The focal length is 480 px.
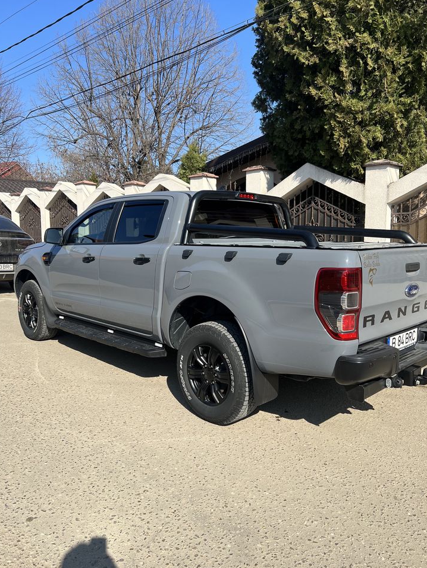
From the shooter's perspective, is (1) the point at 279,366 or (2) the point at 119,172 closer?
(1) the point at 279,366

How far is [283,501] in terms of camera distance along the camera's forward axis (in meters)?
2.84

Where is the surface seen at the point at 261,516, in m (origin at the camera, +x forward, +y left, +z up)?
(2.69, -0.27, -1.31)

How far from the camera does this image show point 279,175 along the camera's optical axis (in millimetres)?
13191

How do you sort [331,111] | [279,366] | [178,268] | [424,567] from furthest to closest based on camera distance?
1. [331,111]
2. [178,268]
3. [279,366]
4. [424,567]

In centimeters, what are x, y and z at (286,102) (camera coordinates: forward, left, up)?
(1042, -159, 396)

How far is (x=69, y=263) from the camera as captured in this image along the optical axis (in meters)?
5.62

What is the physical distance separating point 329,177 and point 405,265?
592 centimetres

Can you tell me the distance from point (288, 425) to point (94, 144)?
2597cm

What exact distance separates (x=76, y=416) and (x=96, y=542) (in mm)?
1682

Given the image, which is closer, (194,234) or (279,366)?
(279,366)

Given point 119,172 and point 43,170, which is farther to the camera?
point 43,170

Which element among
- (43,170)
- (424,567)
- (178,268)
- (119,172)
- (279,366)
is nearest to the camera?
(424,567)

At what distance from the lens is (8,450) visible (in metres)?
3.44

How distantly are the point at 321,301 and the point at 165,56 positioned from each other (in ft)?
85.9

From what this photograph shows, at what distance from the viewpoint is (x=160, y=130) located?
2691 centimetres

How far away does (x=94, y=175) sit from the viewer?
2069 centimetres

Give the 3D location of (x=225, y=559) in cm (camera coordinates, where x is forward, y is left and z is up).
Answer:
(235, -6, -135)

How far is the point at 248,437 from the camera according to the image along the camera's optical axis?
367 centimetres

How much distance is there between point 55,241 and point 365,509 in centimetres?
456

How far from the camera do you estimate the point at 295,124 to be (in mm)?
10025

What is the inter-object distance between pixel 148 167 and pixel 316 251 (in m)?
24.9

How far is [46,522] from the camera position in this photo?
264 centimetres
